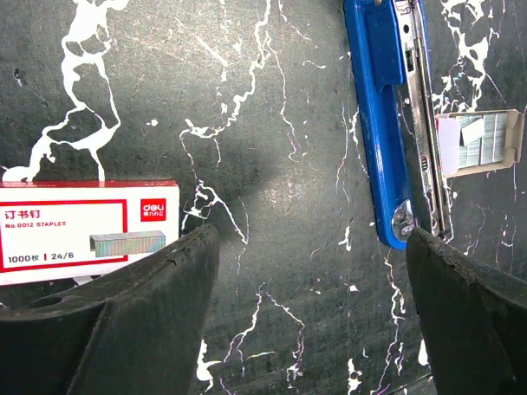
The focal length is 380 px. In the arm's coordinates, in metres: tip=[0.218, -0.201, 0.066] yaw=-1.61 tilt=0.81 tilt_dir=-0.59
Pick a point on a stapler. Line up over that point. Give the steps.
Stapler: pixel (384, 11)
Going straight down, the gripper lands at: (262, 205)
Offset right in the image ~ 0.055 m
Offset up in the image ~ 0.095 m
Image right, in the arm's axes = (cos(yaw), sin(yaw)) = (cos(-1.61), sin(-1.61)) = (-0.039, -0.999)
Image up, in the arm's axes = (-sin(yaw), cos(yaw)) = (0.999, -0.039)
Move = offset right * image right + offset up * image up = 0.055 * (-0.039, -0.999) + 0.095 * (0.999, -0.039) = (0.093, -0.059) m
Target = tip + move = (0.218, -0.201) + (0.093, -0.059) = (0.311, -0.260) m
Distance to move = sqrt(0.093**2 + (-0.059)**2) = 0.110 m
Lined up before moving (within 0.02 m)? 0.110 >= 0.02, so no
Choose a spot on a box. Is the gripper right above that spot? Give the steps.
Box: pixel (68, 229)
Going straight down, the gripper lands at: (262, 205)
Offset right in the image ~ -0.084 m
Offset up in the image ~ 0.004 m
Image right, in the arm's axes = (cos(yaw), sin(yaw)) = (cos(-1.61), sin(-1.61)) = (-0.039, -0.999)
Image up, in the arm's axes = (-sin(yaw), cos(yaw)) = (0.999, -0.039)
Move = offset right * image right + offset up * image up = -0.084 * (-0.039, -0.999) + 0.004 * (0.999, -0.039) = (0.007, 0.084) m
Target = tip + move = (0.218, -0.201) + (0.007, 0.084) = (0.225, -0.117) m
Distance to move = sqrt(0.007**2 + 0.084**2) = 0.084 m
Lined up (within 0.02 m)? 0.084 >= 0.02, so no
